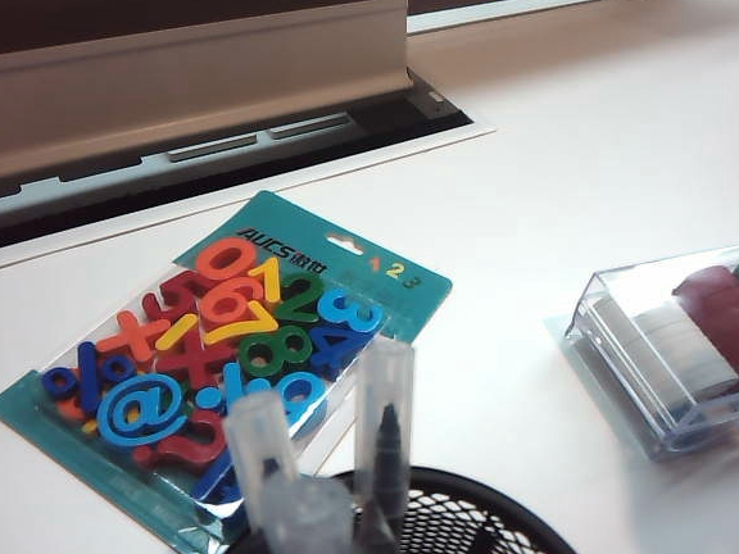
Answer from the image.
Compute the depth of the spot at (408,195) in camera coordinates.
(A) 17 centimetres (B) 76 centimetres (C) 157 centimetres (D) 36 centimetres
D
How far away from the viewer does the spot at (735,450) sit?
(A) 25 centimetres (B) 40 centimetres
A
Check which of the spot at (737,507) and the spot at (148,60) is farther from the camera.
(A) the spot at (737,507) (B) the spot at (148,60)
B
depth from camera for the spot at (412,139)
(A) 140 centimetres (B) 75 centimetres (C) 41 centimetres (D) 259 centimetres
C
what depth is the spot at (556,121) at
(A) 27 centimetres (B) 44 centimetres
B
